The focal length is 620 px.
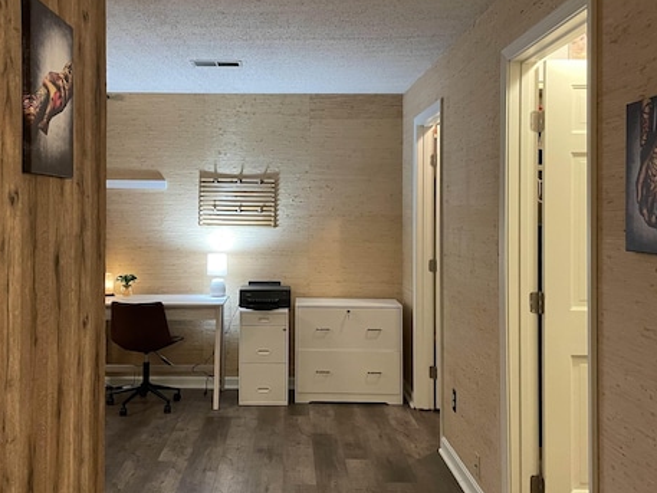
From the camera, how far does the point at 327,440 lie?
13.5 ft

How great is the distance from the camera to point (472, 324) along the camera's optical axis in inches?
131

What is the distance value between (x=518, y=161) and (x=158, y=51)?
7.25ft

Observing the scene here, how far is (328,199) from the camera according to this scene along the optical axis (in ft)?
17.4

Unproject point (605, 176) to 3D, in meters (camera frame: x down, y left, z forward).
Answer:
(-0.21, -0.82, 1.91)

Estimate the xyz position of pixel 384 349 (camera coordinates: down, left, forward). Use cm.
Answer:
(80, -43, 490)

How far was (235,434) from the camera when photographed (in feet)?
13.7

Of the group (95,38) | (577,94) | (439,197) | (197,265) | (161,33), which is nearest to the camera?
(95,38)

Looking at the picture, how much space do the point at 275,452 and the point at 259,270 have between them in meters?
1.78

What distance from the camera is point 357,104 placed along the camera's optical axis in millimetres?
5270

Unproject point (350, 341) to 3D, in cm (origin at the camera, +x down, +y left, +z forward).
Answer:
(73, -16, 489)

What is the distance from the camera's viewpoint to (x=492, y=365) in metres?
3.00

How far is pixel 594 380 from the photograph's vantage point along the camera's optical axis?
6.56 ft

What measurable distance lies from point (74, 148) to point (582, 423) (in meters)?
2.35

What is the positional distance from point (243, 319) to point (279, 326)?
0.28 m

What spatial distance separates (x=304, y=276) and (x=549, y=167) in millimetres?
2904

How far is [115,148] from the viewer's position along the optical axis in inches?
203

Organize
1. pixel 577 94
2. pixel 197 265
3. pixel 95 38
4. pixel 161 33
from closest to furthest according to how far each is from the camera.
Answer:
pixel 95 38, pixel 577 94, pixel 161 33, pixel 197 265

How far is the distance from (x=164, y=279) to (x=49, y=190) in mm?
3765

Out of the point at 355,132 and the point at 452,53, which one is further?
the point at 355,132

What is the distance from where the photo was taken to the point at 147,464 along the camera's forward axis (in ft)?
11.9

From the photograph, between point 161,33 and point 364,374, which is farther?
point 364,374
